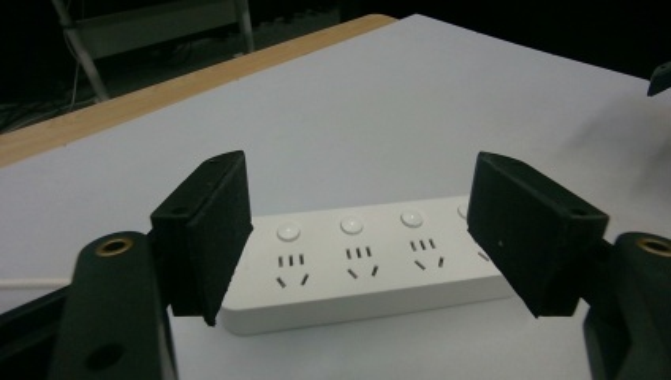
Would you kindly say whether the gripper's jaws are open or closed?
The gripper's jaws are open, with a wide gap between them.
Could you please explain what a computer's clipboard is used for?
It temporarily holds copied or cut content so that it can be pasted elsewhere.
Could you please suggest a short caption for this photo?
Robot gripper reaching toward a power strip
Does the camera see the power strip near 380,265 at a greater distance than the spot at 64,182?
No.
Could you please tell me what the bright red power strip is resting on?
The power strip is actually white, and it is resting on a white surface.
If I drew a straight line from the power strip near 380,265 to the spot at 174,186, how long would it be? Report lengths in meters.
About 0.198 m.
